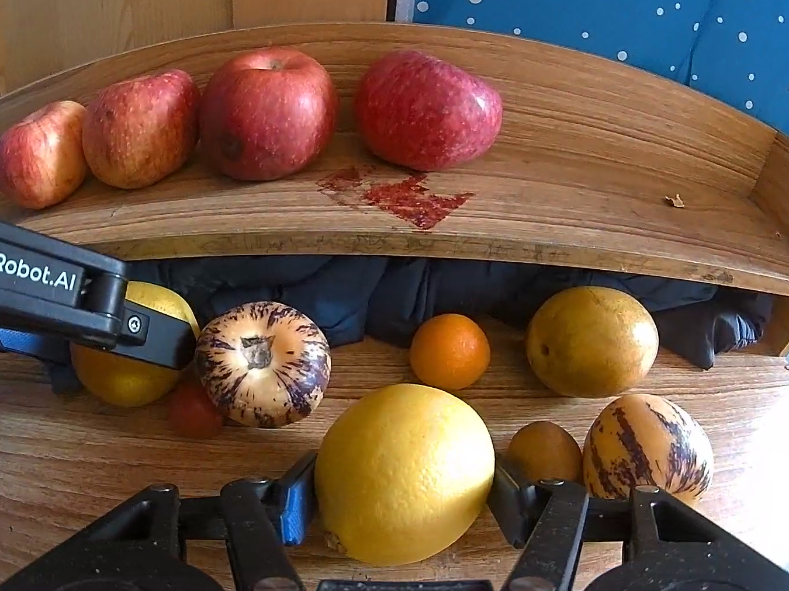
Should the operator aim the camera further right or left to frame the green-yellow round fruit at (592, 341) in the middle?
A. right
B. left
A.

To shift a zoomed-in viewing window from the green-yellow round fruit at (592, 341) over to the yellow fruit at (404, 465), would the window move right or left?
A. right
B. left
B.

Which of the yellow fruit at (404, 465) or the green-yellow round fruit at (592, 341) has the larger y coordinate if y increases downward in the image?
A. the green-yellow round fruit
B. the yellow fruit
B.

